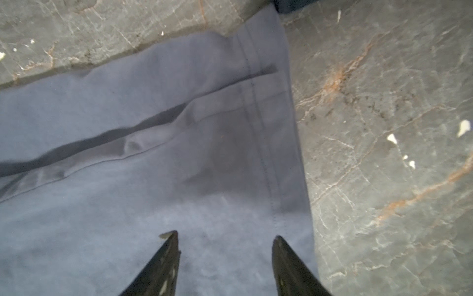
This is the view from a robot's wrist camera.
forward gripper travel left to the cloth near [146, 145]:
4.3 cm.
the cloth near [146, 145] left/right of gripper:
Left.
the cloth near [146, 145] vertical misalignment, end effector frame:
Up 3.7 cm.
